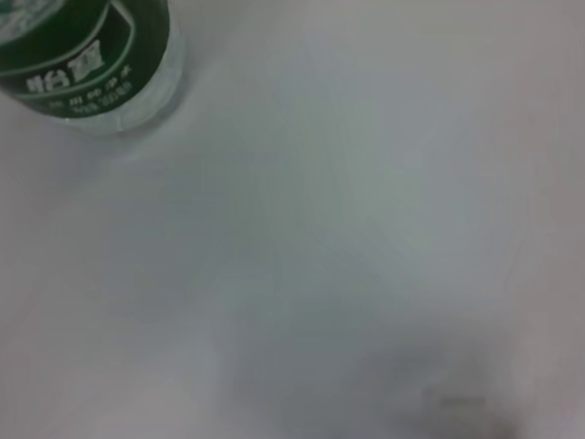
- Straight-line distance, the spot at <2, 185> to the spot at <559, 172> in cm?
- ~19.4 centimetres
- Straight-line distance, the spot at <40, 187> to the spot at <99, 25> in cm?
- ~8.6 centimetres
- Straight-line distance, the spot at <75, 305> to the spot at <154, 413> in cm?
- ~4.6 centimetres
